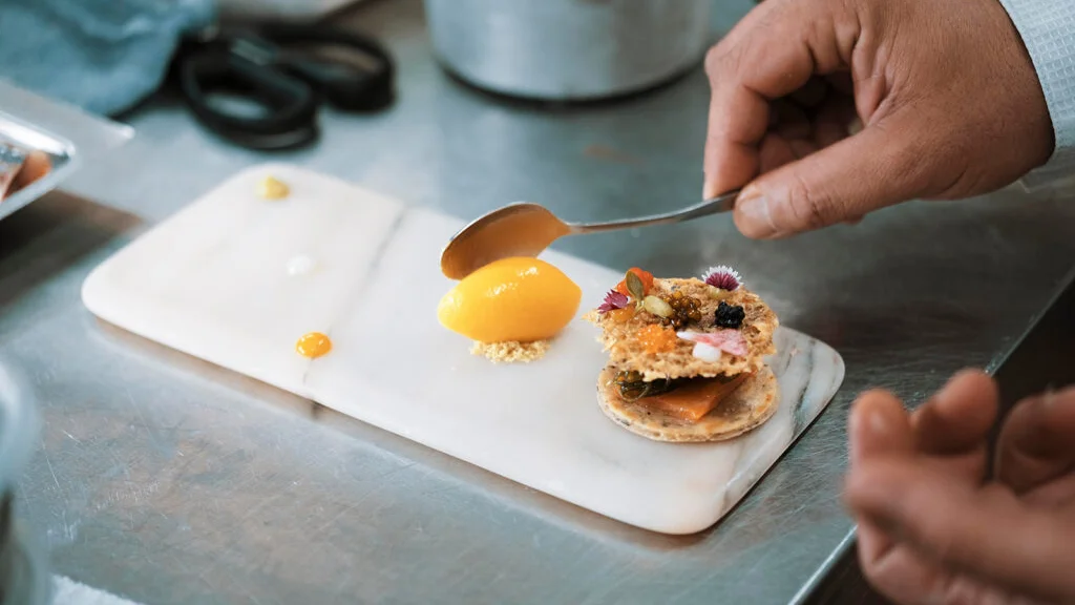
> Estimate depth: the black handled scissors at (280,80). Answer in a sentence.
Its depth is about 27.7 in.
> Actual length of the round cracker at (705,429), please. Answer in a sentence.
It's 2.2 in long.
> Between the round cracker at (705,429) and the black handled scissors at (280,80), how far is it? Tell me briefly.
11.5 in or so.
